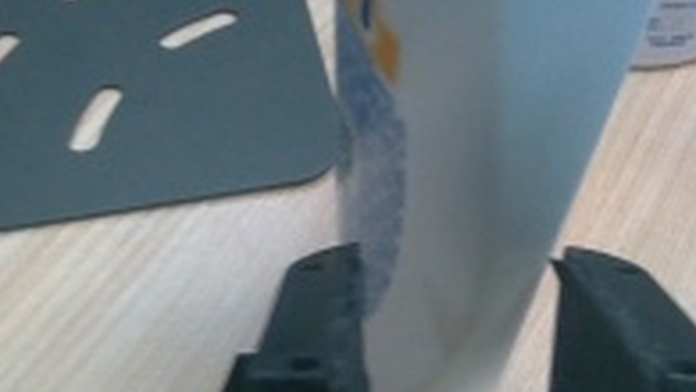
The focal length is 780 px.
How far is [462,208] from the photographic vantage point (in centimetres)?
9.8

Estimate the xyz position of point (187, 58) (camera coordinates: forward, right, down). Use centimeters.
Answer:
(24.3, -4.8, -4.1)

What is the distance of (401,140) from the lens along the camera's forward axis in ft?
0.346

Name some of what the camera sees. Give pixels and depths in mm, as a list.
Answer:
- white bottle (490,112): 92 mm

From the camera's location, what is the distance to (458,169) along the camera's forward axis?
101mm

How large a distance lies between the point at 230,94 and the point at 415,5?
14.9 cm

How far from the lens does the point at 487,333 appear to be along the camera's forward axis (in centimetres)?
11.6

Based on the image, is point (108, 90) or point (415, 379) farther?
point (108, 90)

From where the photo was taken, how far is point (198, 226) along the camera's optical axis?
205mm

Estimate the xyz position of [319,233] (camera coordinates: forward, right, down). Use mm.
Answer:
(203, -7, 10)

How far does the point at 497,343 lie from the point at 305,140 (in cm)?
10.9

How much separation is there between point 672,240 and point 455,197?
12.7cm

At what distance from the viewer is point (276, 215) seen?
0.207 metres

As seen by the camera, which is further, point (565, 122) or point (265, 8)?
point (265, 8)

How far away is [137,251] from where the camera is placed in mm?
200

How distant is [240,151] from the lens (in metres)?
0.219

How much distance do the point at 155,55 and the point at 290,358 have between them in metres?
0.183
